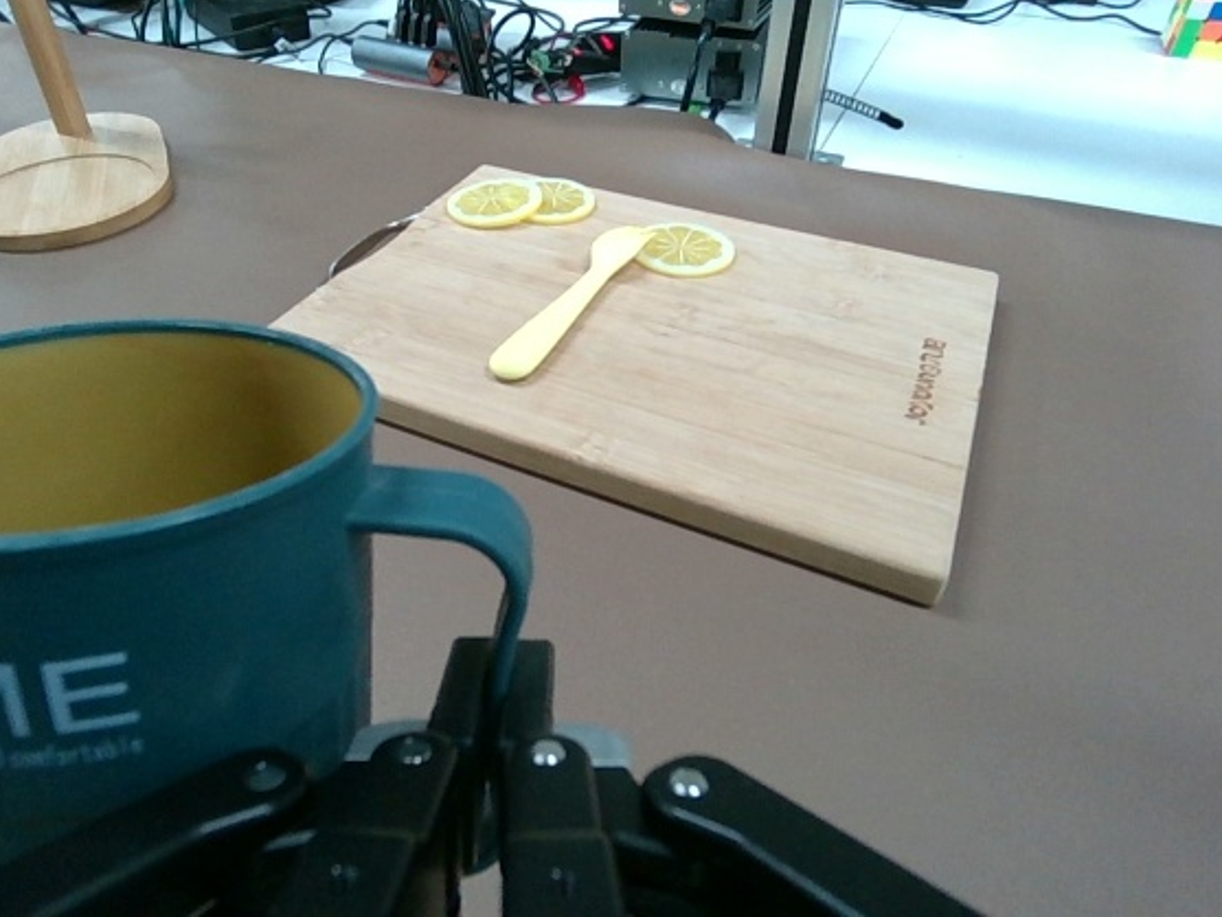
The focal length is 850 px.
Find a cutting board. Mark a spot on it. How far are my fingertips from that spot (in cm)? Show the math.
Where the fingertips would meet: at (501, 721), depth ≈ 16.4 cm
Cutting board: at (779, 402), depth ≈ 38.1 cm
Ahead = object depth − fingertip depth = 38.1 − 16.4 = 21.7 cm
Right of the fingertips ≈ 11.1 cm
Down from the fingertips ≈ -6.1 cm
Straight-line distance = √(ahead² + right² + down²) = √(21.7² + 11.1² + (-6.1)²) = 25.1 cm
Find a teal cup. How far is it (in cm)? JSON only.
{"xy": [9, 692], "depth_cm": 9.1}
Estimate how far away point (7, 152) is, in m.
0.623
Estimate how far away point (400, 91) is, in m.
0.752
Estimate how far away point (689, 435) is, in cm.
36.5
